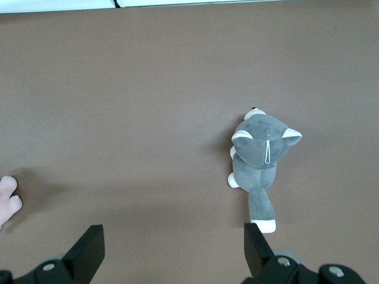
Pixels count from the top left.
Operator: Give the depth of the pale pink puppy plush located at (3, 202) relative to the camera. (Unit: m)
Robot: 0.568 m
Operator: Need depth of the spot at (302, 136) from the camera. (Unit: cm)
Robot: 62.0 cm
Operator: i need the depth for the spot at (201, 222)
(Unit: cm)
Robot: 61.7 cm
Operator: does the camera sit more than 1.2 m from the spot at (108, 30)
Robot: no
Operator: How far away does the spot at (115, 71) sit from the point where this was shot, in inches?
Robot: 24.5 in
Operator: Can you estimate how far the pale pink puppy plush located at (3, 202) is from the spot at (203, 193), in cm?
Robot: 48.6 cm
